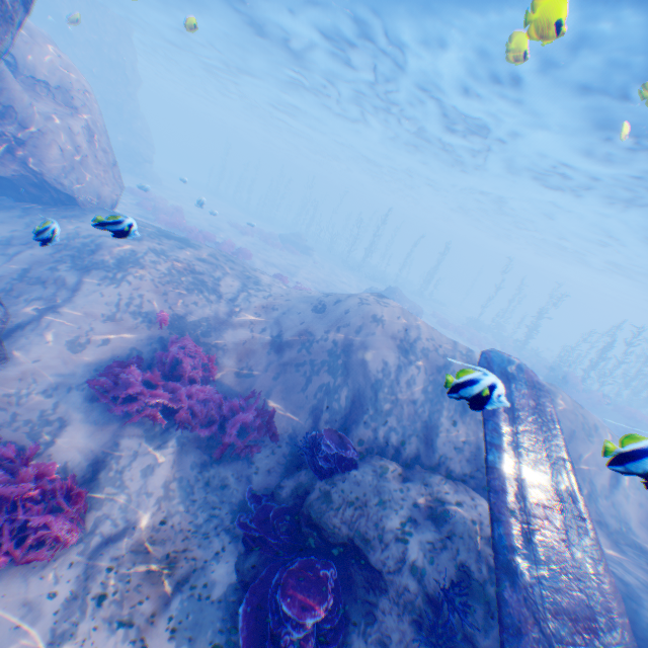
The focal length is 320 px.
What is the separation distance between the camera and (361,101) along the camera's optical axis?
913 inches

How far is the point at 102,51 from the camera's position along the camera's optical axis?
29.9 meters

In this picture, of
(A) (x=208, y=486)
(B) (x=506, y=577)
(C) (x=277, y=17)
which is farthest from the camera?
(C) (x=277, y=17)

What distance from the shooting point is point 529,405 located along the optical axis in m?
6.05

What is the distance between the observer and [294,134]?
47.6 meters

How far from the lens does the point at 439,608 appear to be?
15.3 ft

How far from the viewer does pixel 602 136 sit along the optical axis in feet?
46.7

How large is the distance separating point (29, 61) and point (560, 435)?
18085mm

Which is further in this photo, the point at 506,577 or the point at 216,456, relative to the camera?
the point at 216,456

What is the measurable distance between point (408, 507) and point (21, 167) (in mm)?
13963

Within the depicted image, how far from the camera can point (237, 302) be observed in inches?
368

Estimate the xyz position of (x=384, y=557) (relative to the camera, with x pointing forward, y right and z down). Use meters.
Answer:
(5.08, 0.94, 3.66)

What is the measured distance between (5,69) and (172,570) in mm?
12636

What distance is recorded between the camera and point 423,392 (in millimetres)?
7988

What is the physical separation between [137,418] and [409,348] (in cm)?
634

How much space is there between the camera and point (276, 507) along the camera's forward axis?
574 cm

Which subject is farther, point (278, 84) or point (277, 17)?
point (278, 84)

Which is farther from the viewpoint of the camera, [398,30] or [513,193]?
[513,193]

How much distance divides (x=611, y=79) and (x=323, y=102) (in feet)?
71.3

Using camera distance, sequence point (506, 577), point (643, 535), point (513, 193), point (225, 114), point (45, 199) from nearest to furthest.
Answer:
point (506, 577)
point (643, 535)
point (45, 199)
point (513, 193)
point (225, 114)

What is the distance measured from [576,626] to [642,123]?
1661 centimetres

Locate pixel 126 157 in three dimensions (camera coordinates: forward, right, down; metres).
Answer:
(31.30, -19.12, -16.09)

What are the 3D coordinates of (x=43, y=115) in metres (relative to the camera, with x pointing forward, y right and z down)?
(10.22, -8.86, -6.56)
